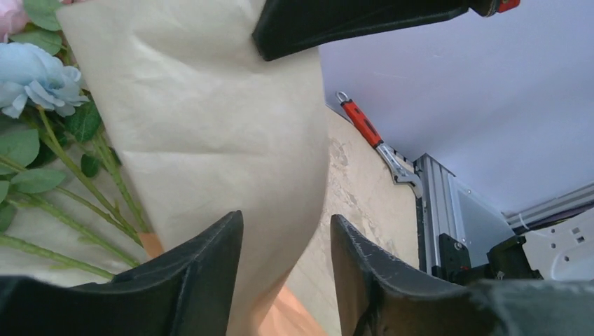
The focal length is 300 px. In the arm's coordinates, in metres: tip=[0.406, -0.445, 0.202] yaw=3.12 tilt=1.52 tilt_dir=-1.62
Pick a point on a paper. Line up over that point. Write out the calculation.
Paper: pixel (215, 120)
Where the gripper would land: (271, 233)
Error right in the image ~ -0.046 m
Error up in the image ~ 0.031 m
Image right, in the arm's axes = (cos(yaw), sin(yaw)) = (cos(3.12), sin(3.12)) = (-1.000, 0.022)
Image up, in the arm's axes = (-sin(yaw), cos(yaw)) = (-0.022, -1.000)
Move = error right * image right + error up * image up = -0.046 * (-1.000, 0.022) + 0.031 * (-0.022, -1.000) = (0.045, -0.032) m
Target = tip + move = (0.406, -0.445) + (0.045, -0.032) = (0.451, -0.477) m
Distance to move = sqrt(0.045**2 + (-0.032)**2) = 0.055 m
Lined up before the move (within 0.02 m)? 0.055 >= 0.02, so no
